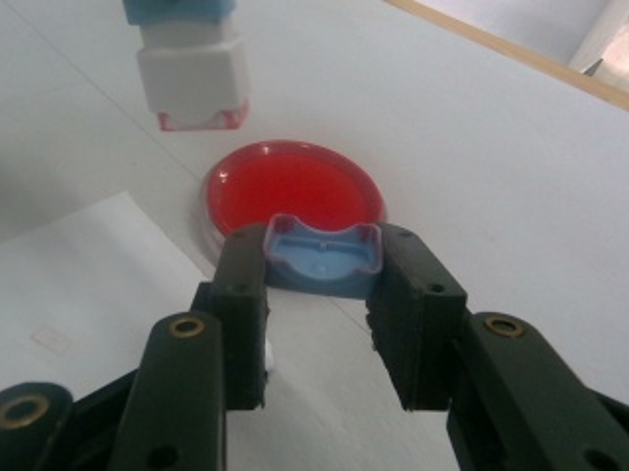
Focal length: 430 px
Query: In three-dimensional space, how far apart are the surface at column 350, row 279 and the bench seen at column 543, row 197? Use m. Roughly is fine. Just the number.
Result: 0.20
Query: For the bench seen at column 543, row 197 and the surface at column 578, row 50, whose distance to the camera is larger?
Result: surface at column 578, row 50
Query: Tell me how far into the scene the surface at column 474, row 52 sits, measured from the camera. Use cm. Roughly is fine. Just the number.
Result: 36
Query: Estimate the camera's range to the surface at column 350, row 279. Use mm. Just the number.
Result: 82
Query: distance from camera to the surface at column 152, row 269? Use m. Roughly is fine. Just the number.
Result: 0.16
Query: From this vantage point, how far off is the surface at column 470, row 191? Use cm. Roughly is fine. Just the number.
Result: 23
